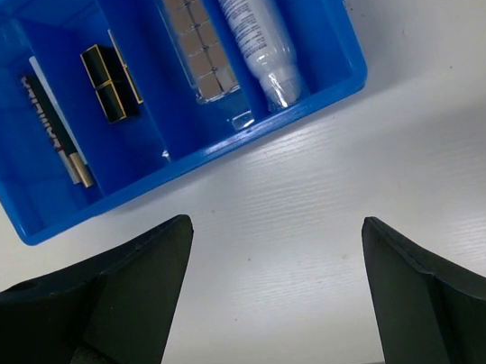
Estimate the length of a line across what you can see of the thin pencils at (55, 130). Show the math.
True size ≈ 13.6 cm
Opposite edges: (25, 75), (87, 187)
Apparent size = √((87 − 25)² + (187 − 75)²) = 128 px
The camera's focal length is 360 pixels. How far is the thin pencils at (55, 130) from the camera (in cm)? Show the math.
Distance = focal length × true size / apparent size = 360 × 13.6 / 128 = 38.2 cm
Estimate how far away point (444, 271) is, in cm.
8.8
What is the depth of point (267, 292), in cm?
37.1
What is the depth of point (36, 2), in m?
0.30
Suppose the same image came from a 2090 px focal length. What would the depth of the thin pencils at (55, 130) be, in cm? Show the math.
Distance = focal length × true size / apparent size = 2090 × 13.6 / 128 = 222.1 cm
